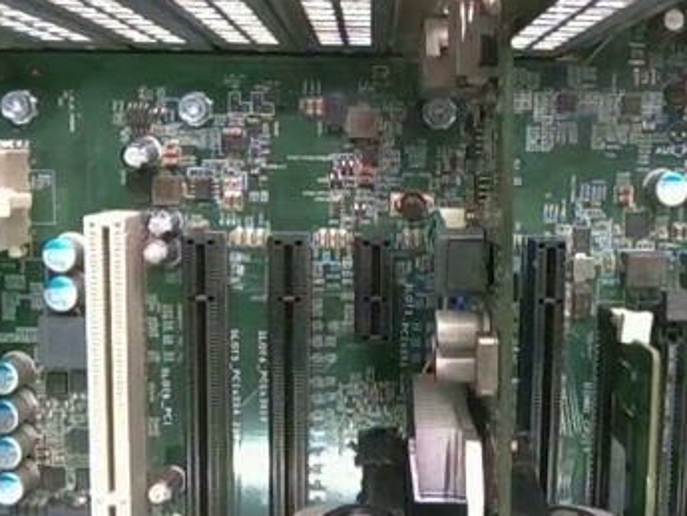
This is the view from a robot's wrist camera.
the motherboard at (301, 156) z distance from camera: 189 mm
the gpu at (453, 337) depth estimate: 131 mm
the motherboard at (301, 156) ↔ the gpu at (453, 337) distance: 75 mm
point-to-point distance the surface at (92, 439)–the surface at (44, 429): 20 mm
